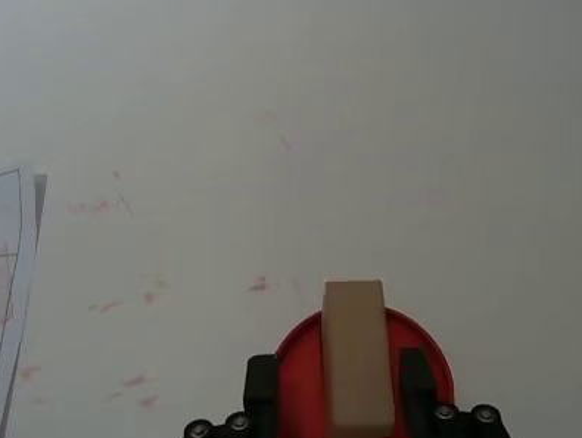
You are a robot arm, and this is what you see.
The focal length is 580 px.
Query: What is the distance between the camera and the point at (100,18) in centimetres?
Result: 31.9 cm
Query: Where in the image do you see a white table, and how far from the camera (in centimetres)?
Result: (560,165), 26.0 cm
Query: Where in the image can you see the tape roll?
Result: This photo doesn't show any tape roll.
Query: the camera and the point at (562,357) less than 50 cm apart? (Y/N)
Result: Y
